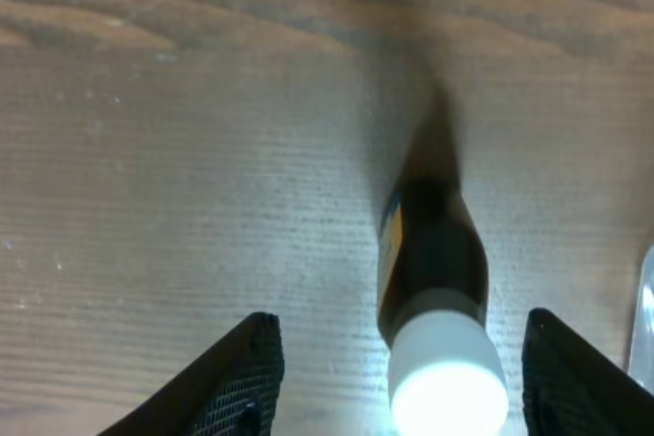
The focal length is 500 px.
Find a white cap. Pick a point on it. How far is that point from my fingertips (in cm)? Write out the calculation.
Where the fingertips would meet: pixel (383, 337), depth ≈ 9.5 cm
White cap: pixel (449, 395), depth ≈ 11.9 cm
Forward = object depth − fingertip depth = 11.9 − 9.5 = 2.4 cm
Right of the fingertips ≈ 1.5 cm
Down from the fingertips ≈ 2.3 cm
Straight-line distance = √(forward² + right² + down²) = √(2.4² + 1.5² + 2.3²) = 3.6 cm
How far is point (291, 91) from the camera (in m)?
0.21
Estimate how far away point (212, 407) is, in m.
0.06
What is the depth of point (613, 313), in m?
0.24
